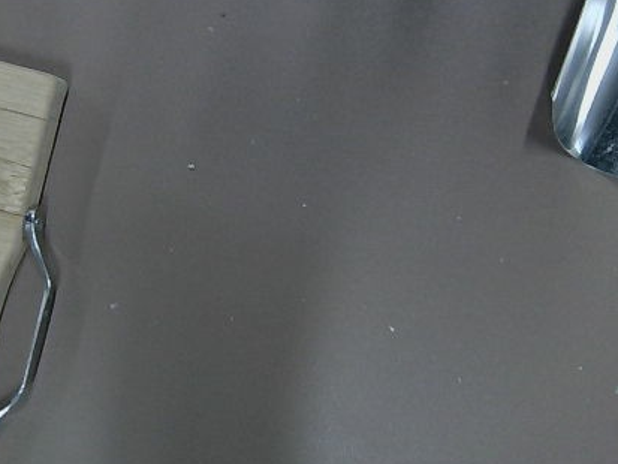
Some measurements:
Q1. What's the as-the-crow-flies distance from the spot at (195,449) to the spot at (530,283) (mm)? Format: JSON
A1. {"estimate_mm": 171}

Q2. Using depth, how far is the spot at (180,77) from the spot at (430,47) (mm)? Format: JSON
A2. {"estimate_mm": 115}

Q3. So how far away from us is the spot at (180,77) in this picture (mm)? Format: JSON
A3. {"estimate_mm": 316}

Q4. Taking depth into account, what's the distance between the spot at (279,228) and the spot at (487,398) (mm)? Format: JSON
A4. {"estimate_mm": 121}

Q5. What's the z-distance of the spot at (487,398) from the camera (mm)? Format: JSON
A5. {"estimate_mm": 321}

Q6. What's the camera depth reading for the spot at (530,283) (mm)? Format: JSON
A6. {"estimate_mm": 317}

